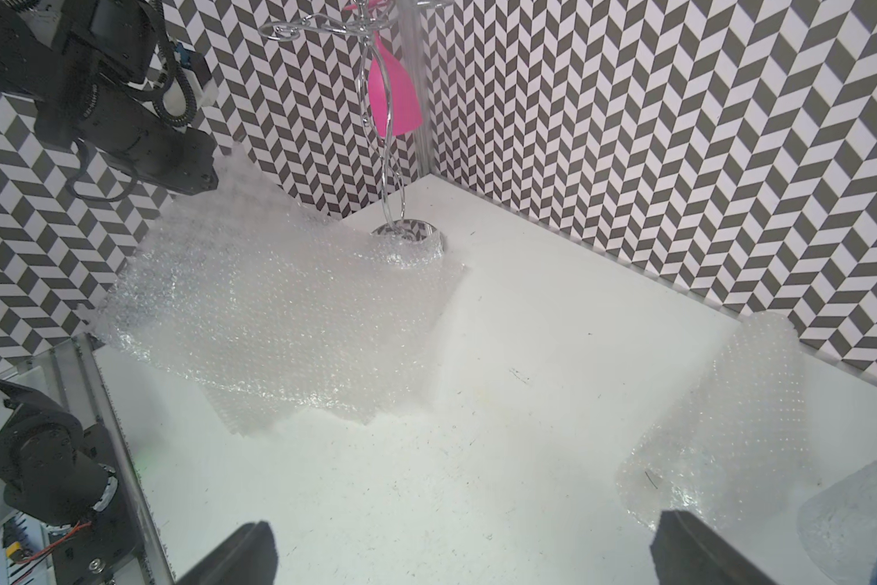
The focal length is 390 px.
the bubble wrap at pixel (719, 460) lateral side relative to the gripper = right
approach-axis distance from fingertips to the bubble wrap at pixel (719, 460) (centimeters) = 22
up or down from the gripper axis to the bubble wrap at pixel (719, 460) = down
